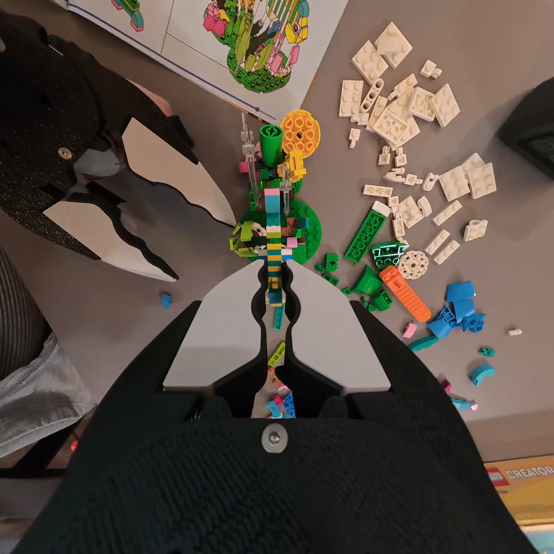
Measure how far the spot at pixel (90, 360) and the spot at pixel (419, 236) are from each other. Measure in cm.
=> 39.3
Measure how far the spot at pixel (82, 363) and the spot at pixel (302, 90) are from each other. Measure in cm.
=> 37.9
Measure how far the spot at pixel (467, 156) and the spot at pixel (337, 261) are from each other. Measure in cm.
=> 13.7
